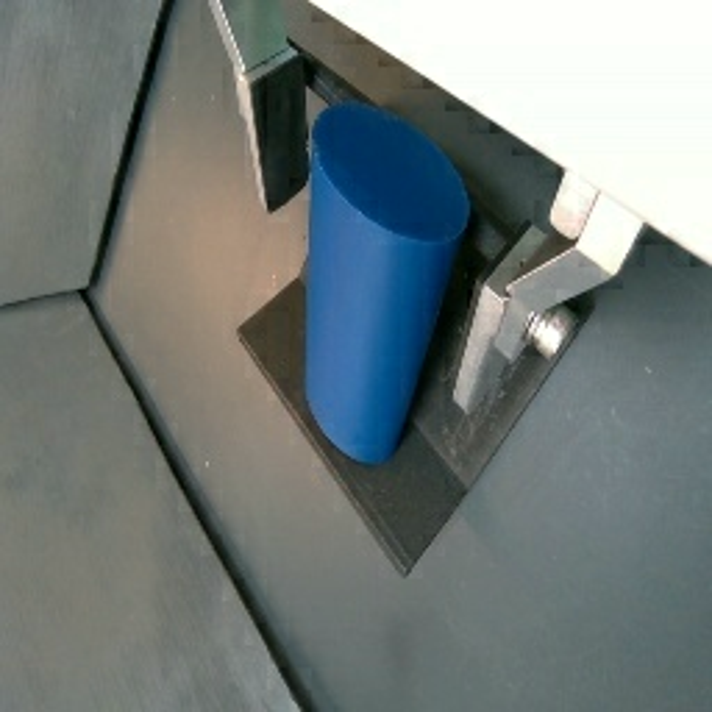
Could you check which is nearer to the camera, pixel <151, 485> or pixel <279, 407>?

Pixel <279, 407> is nearer the lens.

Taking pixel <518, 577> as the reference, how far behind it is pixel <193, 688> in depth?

That's about 6.6 centimetres.

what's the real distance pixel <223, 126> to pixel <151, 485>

They're about 18.8 centimetres apart.

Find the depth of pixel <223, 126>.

26.7 centimetres or so.

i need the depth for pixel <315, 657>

25.7 centimetres from the camera.

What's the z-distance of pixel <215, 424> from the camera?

The depth is 29.1 centimetres.

